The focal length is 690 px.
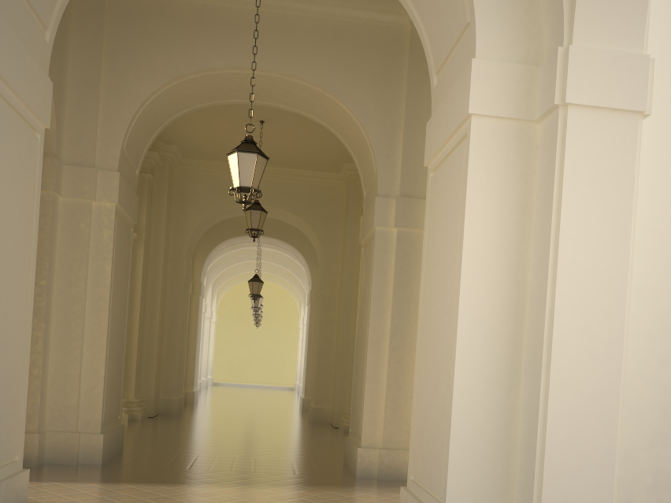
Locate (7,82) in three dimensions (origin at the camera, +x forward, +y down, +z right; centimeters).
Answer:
(561, -128, -252)

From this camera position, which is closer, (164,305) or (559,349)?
(559,349)

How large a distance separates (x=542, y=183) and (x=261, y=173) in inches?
151

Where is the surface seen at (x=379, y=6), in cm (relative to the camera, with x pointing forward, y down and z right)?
(1030, -335, 62)

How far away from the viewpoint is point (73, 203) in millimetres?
9509

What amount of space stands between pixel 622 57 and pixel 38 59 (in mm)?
4825

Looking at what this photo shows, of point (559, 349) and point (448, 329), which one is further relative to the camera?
point (448, 329)

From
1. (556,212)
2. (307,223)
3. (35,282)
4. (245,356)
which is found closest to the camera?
(556,212)

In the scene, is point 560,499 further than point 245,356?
No

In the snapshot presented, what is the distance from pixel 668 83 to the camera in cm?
737

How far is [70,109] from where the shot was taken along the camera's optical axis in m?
9.70

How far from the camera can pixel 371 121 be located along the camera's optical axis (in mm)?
10235

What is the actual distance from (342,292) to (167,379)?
16.5 ft

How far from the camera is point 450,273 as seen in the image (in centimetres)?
569

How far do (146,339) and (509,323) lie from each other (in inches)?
508

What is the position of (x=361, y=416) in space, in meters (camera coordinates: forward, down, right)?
(9.76, 2.37, 0.37)

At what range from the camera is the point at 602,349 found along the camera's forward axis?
5006mm

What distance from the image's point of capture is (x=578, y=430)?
4891 mm

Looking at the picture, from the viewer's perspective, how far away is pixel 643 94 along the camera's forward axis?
17.4 feet

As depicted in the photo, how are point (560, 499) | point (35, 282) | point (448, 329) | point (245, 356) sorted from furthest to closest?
point (245, 356)
point (35, 282)
point (448, 329)
point (560, 499)

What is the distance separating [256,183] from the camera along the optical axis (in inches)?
326

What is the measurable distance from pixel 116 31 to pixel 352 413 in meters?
6.40

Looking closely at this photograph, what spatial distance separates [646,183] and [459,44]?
2.53 meters
